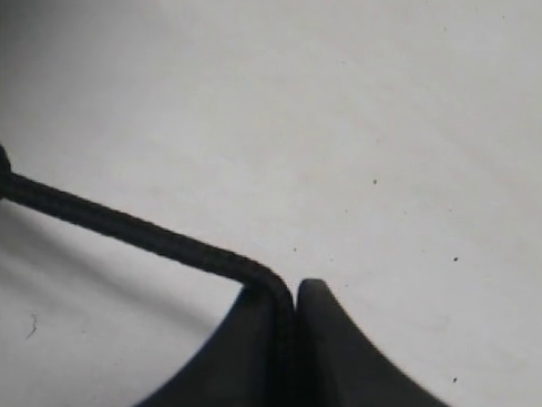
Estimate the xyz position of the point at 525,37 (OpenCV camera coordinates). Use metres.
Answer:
(0.131, -0.086, 0.283)

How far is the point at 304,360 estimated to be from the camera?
0.099m

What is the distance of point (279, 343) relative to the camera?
0.368ft

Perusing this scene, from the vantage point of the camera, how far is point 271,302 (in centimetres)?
10.7

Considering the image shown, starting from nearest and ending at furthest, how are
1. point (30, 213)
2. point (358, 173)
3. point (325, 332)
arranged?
point (325, 332) < point (30, 213) < point (358, 173)

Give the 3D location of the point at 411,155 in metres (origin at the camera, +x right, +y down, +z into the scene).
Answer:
(0.063, -0.021, 0.243)

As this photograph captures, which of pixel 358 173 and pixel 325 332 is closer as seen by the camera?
pixel 325 332

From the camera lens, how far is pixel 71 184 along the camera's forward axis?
0.206 metres

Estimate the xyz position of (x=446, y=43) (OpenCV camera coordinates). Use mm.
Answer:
(86, -79, 271)

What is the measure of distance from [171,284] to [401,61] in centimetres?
15.1

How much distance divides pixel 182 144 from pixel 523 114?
164 millimetres

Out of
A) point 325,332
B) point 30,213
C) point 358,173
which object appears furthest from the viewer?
point 358,173

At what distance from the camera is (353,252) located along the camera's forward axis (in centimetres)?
22.1

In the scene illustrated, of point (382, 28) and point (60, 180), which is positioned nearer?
point (60, 180)

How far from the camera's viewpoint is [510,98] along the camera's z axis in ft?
0.873

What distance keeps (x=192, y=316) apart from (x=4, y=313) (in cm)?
6.3

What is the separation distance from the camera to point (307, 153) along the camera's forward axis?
232mm

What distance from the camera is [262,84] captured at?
23.8 cm

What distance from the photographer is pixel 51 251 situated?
0.645 ft

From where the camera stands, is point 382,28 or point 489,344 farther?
point 382,28

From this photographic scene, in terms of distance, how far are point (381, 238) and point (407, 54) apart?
0.314 feet

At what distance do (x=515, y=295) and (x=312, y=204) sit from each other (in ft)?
0.304

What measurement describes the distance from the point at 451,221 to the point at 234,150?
98mm
